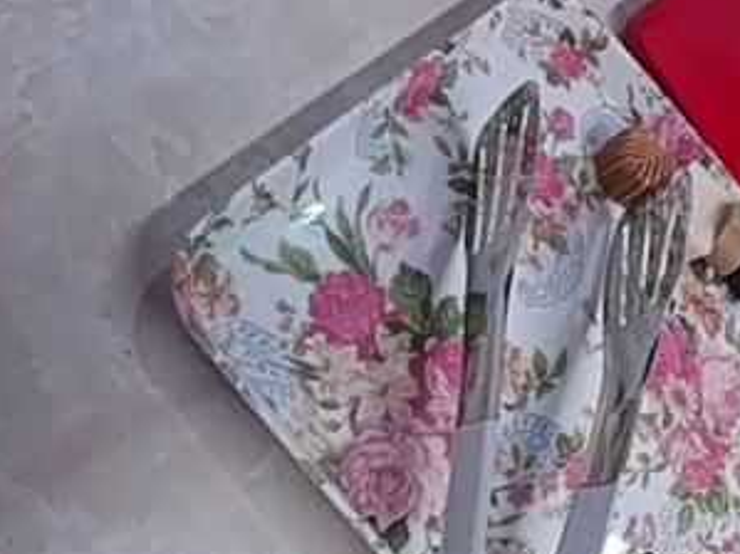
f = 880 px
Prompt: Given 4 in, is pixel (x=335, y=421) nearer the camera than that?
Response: nope

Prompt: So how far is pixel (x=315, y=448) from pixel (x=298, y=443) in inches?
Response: 0.6

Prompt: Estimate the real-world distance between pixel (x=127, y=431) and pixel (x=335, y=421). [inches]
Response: 2.3

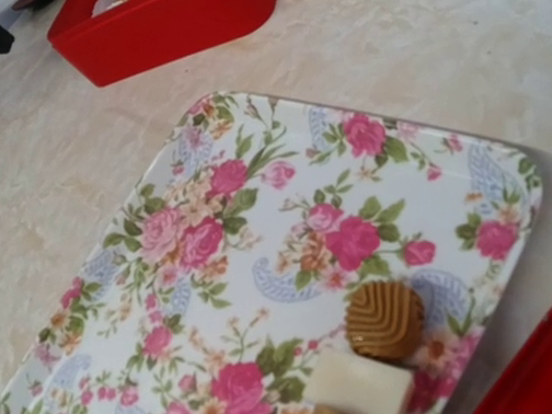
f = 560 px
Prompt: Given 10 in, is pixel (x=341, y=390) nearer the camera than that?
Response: yep

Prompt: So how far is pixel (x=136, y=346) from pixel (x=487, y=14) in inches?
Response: 9.7

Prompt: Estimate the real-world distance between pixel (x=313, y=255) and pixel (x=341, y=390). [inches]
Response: 2.8

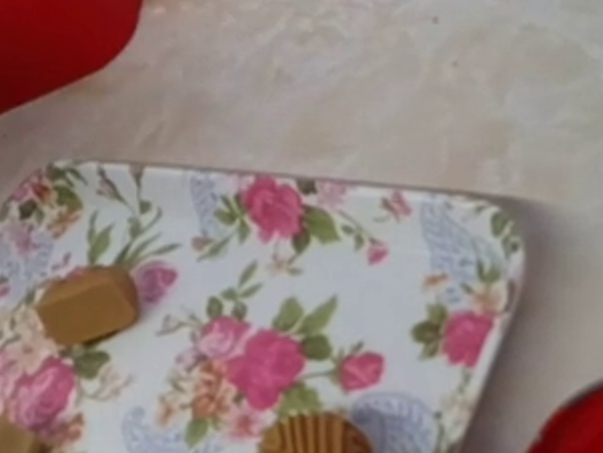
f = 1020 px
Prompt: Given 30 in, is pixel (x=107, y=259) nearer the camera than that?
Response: yep

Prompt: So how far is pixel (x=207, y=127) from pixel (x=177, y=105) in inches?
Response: 1.0

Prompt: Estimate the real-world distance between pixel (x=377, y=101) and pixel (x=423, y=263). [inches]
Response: 2.9

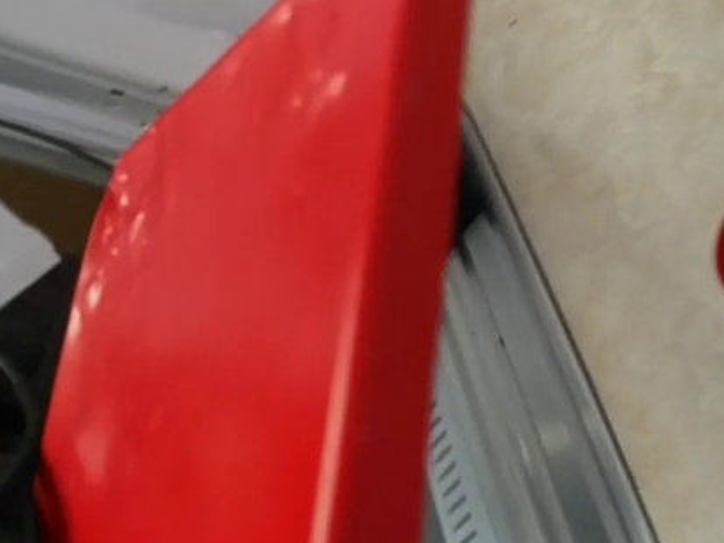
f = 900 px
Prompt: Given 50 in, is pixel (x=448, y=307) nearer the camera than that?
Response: yep

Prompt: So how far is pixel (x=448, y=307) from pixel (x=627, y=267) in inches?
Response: 5.8

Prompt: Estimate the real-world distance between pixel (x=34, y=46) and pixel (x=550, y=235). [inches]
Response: 11.6

